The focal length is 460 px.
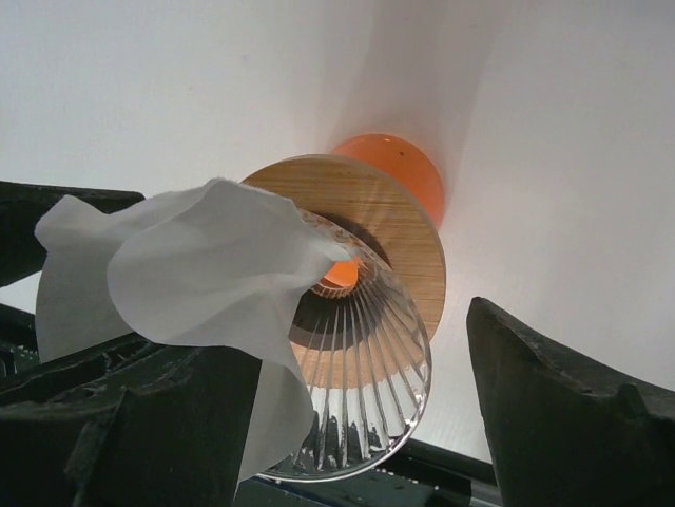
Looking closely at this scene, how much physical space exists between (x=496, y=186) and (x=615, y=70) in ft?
0.306

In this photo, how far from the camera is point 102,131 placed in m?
0.344

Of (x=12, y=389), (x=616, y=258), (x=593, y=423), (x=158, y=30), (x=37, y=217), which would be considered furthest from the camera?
(x=158, y=30)

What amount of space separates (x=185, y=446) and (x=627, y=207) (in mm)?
289

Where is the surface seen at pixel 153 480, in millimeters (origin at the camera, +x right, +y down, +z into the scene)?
(-29, 36, 74)

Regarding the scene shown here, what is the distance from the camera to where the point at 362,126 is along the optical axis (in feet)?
0.971

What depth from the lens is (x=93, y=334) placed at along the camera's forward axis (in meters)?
0.116

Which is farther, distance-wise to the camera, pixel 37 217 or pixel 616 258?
pixel 616 258

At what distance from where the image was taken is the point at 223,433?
0.106m

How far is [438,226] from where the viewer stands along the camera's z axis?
1.001 feet

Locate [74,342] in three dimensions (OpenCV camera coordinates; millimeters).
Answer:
(-64, 22, 116)

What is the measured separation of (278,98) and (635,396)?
0.919 feet

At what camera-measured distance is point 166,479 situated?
3.07 inches

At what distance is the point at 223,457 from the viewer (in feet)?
0.349

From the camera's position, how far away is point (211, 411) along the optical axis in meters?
0.099

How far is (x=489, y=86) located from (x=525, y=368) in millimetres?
223

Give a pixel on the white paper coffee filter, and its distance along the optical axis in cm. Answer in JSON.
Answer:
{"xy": [185, 269], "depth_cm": 10.1}

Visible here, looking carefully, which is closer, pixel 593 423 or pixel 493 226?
pixel 593 423
